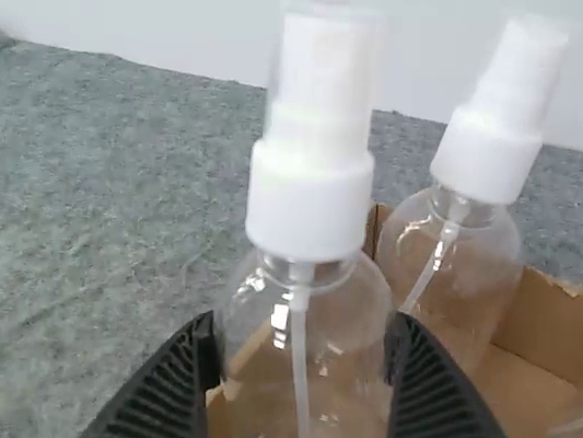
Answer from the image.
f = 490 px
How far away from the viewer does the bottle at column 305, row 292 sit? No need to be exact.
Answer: Approximately 11 centimetres.
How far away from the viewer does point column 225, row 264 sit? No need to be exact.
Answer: Approximately 25 centimetres.
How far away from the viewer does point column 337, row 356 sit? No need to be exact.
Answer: Approximately 12 centimetres.
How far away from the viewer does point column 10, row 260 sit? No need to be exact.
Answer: Approximately 26 centimetres.
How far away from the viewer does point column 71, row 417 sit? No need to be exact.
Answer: Approximately 20 centimetres.
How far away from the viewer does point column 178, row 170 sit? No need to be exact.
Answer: Approximately 31 centimetres.
